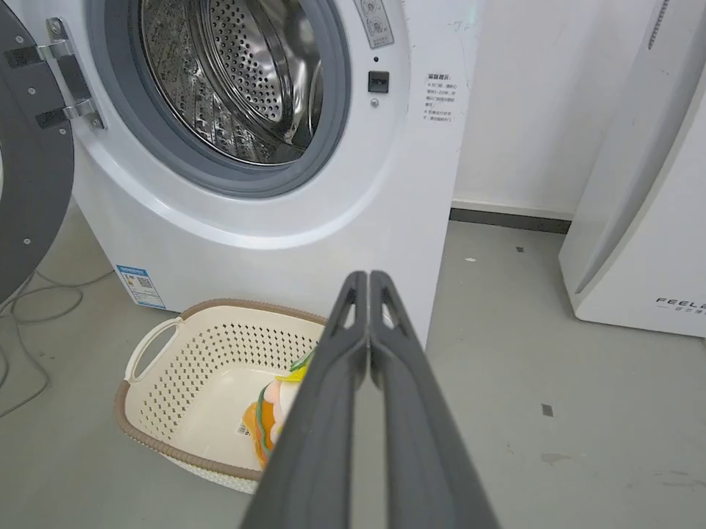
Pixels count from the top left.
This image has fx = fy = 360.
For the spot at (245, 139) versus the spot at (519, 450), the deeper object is the spot at (245, 139).
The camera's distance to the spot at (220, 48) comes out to 751 millimeters.
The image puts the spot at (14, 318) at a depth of 801 millimeters.
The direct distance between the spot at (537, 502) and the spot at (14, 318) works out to 1083 millimeters.
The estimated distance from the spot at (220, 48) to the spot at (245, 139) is 186 millimeters.
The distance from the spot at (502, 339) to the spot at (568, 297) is 215 millimeters.
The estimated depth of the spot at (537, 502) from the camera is 499 millimeters.
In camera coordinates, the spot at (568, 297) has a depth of 802 millimeters.
